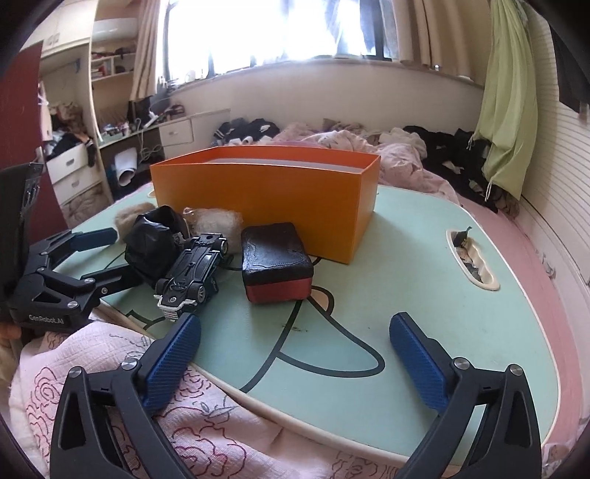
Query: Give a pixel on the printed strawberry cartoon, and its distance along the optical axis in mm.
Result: Printed strawberry cartoon not visible.
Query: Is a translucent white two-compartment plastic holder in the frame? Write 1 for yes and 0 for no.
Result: 0
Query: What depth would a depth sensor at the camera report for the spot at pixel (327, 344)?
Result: 115 millimeters.
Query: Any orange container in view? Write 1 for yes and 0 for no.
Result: 1
